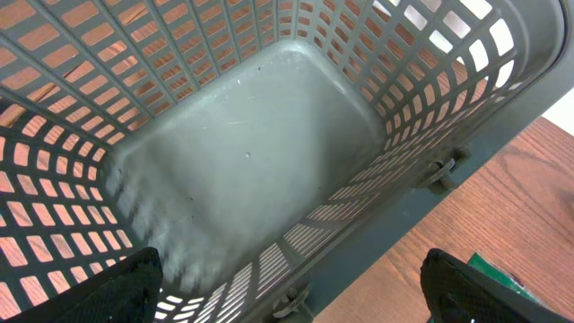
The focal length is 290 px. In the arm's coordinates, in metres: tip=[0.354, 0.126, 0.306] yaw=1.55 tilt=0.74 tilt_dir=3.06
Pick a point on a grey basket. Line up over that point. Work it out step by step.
Grey basket: at (316, 95)
Where the gripper would land: (274, 251)
Offset right in the picture ≈ 0.056 m
Offset up in the picture ≈ 0.218 m
Picture right, in the arm's axes = (cos(yaw), sin(yaw)) = (cos(1.55), sin(1.55)) = (0.021, 1.000)
Picture up, in the arm's axes = (-sin(yaw), cos(yaw)) = (-1.000, 0.021)
Move = offset right * picture right + offset up * picture up = 0.056 * (0.021, 1.000) + 0.218 * (-1.000, 0.021) = (-0.217, 0.061) m
Target = tip + move = (0.354, 0.126) + (-0.217, 0.061) = (0.137, 0.187) m
Distance to move = sqrt((-0.217)^2 + 0.061^2) = 0.225 m
Already lined up (within 0.02 m)? 0.225 >= 0.02, so no
